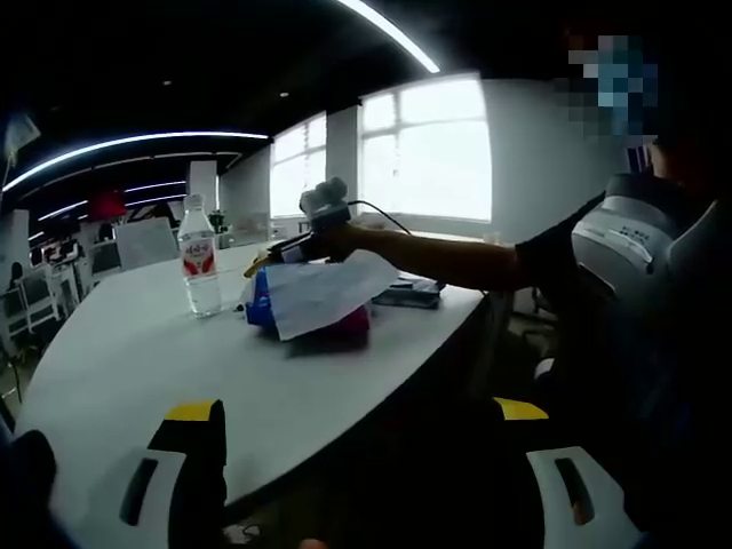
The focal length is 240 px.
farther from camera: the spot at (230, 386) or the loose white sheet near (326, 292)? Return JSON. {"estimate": "loose white sheet near (326, 292)"}
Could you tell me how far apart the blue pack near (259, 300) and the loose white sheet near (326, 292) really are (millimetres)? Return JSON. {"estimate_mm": 79}
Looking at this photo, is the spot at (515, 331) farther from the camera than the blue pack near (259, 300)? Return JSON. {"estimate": true}
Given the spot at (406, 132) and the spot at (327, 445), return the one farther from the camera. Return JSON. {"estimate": "spot at (406, 132)"}
